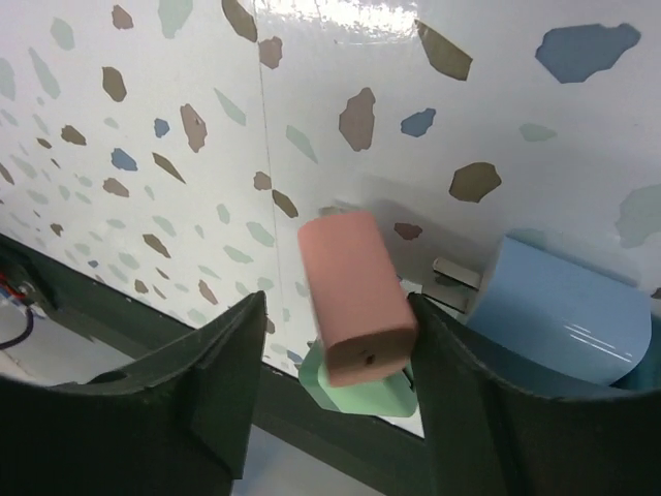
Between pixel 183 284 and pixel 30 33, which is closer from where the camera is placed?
pixel 30 33

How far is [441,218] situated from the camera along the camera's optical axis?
0.134 metres

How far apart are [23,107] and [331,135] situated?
178 millimetres

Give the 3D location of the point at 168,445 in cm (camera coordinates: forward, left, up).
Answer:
(6.7, 2.8, -3.2)

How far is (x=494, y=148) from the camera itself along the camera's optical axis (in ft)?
0.364

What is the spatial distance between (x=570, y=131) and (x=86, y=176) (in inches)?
9.08

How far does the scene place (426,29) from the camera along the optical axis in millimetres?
99

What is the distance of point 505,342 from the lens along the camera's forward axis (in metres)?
0.117

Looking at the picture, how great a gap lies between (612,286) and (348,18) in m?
0.104

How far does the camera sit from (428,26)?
9.9cm

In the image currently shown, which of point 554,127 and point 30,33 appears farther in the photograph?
point 30,33

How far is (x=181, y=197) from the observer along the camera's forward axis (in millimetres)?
193

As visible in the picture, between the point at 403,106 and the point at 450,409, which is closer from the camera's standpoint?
the point at 450,409

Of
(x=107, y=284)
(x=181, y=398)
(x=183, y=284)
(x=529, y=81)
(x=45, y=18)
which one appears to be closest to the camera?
(x=181, y=398)

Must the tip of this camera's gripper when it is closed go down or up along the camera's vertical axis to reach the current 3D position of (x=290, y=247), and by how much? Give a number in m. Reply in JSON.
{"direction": "up", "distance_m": 0.021}

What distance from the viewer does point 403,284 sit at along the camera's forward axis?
163mm

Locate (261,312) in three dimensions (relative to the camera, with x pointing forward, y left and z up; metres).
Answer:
(0.142, 0.027, -0.020)

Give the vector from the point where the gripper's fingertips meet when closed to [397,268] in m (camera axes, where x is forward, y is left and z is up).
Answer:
(0.009, -0.024, 0.013)

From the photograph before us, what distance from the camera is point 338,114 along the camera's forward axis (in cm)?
12.6

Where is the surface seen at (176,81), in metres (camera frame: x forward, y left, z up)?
(0.147, 0.059, 0.063)

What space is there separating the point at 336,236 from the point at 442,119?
0.047m

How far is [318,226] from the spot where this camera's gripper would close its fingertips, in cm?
3.2

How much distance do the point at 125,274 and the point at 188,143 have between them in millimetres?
161

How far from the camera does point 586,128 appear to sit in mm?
98

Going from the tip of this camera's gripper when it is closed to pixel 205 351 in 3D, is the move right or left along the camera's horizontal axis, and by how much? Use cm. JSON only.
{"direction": "left", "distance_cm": 2.9}

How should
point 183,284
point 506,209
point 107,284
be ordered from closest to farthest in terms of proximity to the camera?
point 506,209 < point 183,284 < point 107,284

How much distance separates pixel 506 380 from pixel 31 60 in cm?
22.2
